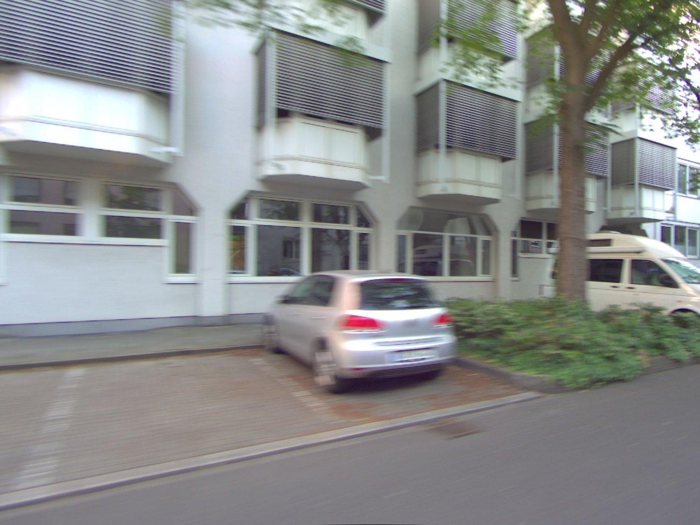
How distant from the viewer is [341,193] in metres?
11.5

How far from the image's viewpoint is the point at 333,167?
10.1 metres

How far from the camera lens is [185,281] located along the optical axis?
997cm

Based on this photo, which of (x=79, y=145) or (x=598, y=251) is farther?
(x=598, y=251)

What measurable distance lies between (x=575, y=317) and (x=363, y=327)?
396 cm

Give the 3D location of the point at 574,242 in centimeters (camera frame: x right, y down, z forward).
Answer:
(383, -33, 714)

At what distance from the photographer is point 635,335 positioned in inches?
259

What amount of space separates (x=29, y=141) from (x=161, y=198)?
2.49 m

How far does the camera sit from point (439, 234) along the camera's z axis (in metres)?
16.5

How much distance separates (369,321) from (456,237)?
442 inches

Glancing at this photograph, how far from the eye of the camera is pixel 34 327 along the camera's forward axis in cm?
874

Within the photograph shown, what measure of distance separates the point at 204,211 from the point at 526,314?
719 cm

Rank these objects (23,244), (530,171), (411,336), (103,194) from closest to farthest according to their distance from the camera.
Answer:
(411,336), (23,244), (103,194), (530,171)

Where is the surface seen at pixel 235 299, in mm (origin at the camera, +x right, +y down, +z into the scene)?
(-2724, 862, 10474)

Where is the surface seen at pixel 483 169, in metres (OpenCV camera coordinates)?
(3.88, -2.60, 12.35)

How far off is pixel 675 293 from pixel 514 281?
6.04 metres

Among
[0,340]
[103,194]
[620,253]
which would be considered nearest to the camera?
[0,340]

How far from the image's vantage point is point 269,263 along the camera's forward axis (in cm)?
2039

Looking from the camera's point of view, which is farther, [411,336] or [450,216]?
[450,216]

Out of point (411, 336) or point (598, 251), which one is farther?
point (598, 251)

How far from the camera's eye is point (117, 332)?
28.9ft

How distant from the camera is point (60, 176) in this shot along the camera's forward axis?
899cm

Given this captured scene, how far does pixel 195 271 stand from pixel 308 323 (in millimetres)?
5184
